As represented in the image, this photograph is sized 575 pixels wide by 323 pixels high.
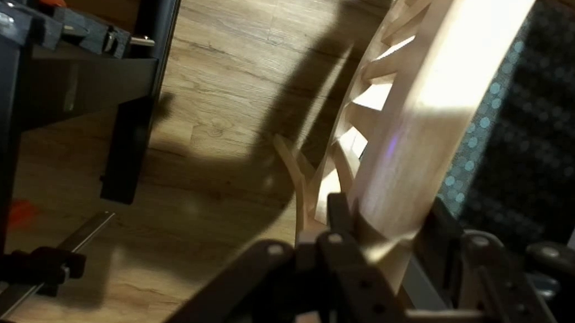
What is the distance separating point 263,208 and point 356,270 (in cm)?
98.6

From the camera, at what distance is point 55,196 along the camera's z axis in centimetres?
103.9

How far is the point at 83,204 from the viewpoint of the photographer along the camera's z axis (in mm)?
1049

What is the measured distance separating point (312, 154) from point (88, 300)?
71.8 cm

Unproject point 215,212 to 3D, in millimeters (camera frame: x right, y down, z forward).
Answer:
(-188, 135, 1075)

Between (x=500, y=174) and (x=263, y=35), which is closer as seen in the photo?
(x=500, y=174)

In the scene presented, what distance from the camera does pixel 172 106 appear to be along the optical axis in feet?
3.314

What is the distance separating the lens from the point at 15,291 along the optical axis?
31.9cm

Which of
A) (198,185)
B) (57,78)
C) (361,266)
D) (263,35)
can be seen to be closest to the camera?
(361,266)

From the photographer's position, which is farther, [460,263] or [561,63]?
[561,63]

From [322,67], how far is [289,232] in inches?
17.34

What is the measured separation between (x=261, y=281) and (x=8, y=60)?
0.795 ft

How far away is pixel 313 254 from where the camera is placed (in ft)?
0.413

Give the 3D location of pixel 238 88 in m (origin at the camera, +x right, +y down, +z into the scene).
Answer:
(-0.118, -0.177, 1.010)

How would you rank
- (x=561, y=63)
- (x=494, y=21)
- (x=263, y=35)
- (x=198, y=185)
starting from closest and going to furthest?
(x=494, y=21)
(x=561, y=63)
(x=263, y=35)
(x=198, y=185)

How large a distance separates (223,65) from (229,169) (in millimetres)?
258

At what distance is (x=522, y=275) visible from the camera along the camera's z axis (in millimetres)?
98

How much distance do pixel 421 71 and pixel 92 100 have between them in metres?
0.572

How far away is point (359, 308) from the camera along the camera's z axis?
0.087 meters

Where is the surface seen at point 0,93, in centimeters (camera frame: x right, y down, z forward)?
(-17.6, -4.2, 26.2)

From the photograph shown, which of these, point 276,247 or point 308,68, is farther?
point 308,68

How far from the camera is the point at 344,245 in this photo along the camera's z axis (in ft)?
0.400

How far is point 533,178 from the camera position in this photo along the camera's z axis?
0.584 m
